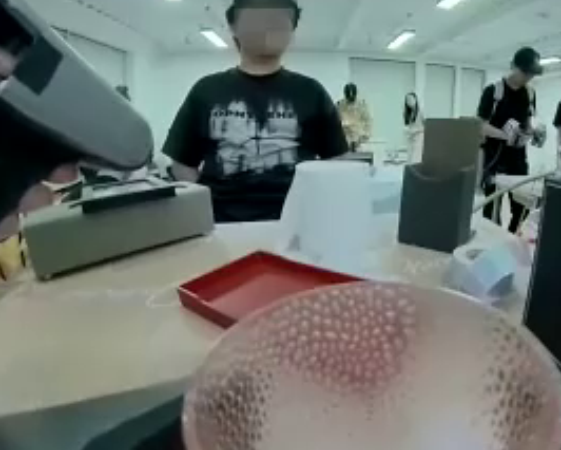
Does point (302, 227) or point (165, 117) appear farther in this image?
point (165, 117)

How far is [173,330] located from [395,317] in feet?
0.686

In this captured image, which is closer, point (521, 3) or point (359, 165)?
point (359, 165)

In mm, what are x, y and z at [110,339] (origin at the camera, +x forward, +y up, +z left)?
(250, -88, 138)

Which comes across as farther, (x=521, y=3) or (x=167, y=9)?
(x=167, y=9)

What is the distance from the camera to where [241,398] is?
95 millimetres

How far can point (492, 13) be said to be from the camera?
118.52 inches

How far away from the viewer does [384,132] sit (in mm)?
4787

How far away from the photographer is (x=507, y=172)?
5.544 feet

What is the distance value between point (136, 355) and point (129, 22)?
5576 millimetres

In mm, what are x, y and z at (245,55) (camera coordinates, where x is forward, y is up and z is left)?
(925, 504, 125)

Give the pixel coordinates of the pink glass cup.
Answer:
(378, 391)

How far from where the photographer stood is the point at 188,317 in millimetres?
274

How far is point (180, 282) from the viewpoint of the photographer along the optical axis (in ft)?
1.117

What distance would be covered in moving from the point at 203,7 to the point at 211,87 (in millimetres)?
3899

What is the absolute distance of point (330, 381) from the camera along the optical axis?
100mm

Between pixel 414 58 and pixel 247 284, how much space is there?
5.391m

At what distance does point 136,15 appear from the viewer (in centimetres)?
413.5
